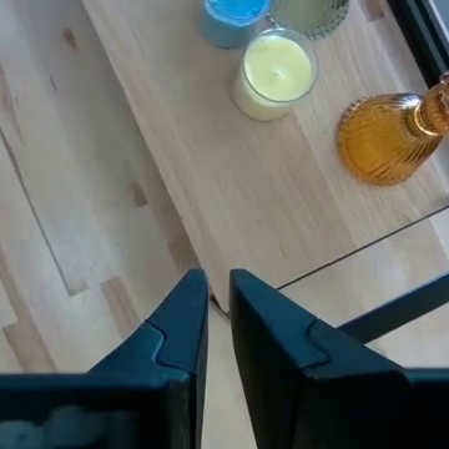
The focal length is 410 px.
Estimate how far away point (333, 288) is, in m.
0.340
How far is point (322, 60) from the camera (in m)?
0.308
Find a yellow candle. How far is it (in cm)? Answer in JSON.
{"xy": [277, 76], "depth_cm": 26.6}
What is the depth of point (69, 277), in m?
0.324
